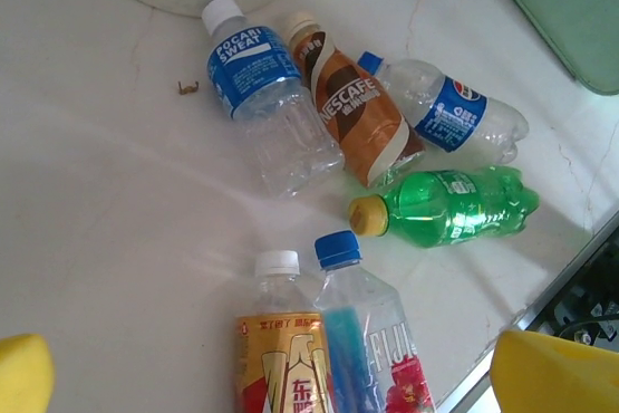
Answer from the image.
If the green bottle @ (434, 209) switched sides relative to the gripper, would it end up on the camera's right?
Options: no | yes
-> no
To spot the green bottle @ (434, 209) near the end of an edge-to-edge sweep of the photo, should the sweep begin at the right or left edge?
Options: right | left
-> left
